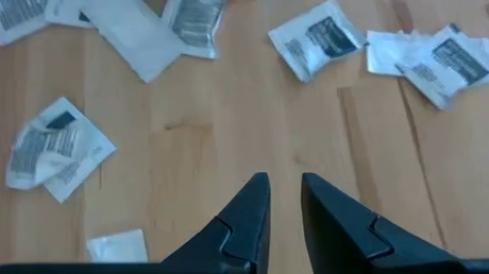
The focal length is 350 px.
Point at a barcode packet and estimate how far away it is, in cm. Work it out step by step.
Pixel: (319, 37)
Endpoints: (285, 59), (348, 20)
Size in pixels = sqrt((348 - 285)**2 + (59 - 20)**2) = 74 px
True size ~ 5.6 cm
Distance = focal length * true size / size in pixels = 350 * 5.6 / 74 = 26.5 cm
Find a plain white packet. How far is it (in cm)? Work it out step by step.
Pixel: (141, 38)
Endpoints: (111, 44), (150, 9)
Size in pixels = sqrt((150 - 111)**2 + (44 - 9)**2) = 52 px
True size ~ 3.9 cm
Distance = focal length * true size / size in pixels = 350 * 3.9 / 52 = 26.2 cm
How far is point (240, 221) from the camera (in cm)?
7.3
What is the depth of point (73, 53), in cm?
25.4
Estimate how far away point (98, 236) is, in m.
0.217
